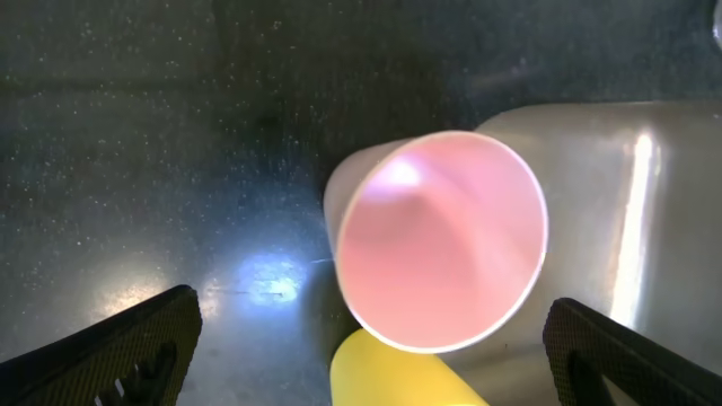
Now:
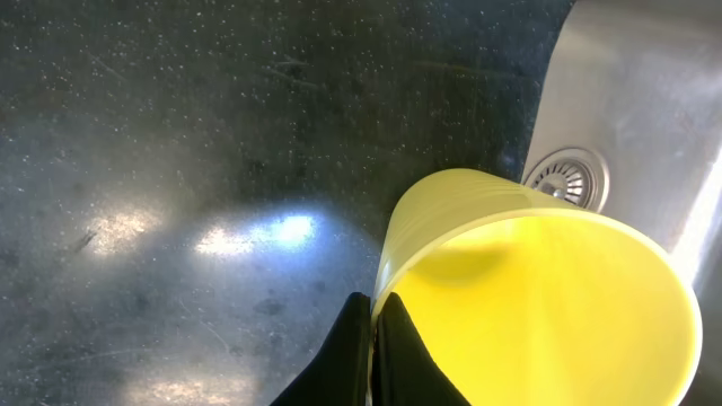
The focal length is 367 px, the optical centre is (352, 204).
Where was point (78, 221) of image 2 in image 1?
out of view
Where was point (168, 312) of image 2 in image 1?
out of view
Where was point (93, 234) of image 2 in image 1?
out of view
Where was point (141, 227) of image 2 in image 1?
out of view
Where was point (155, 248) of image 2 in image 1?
out of view
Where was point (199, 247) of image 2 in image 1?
out of view
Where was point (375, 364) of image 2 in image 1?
on the gripper
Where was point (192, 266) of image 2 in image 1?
out of view
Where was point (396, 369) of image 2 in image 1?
on the gripper
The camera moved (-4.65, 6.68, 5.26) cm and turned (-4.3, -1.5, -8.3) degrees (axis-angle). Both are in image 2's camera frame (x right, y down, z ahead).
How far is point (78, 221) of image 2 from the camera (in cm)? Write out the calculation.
In image 1: out of view, so can't triangulate
Depth ≈ 12.8 cm
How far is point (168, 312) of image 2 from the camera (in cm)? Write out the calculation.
In image 1: out of view, so can't triangulate
Depth ≈ 14.6 cm
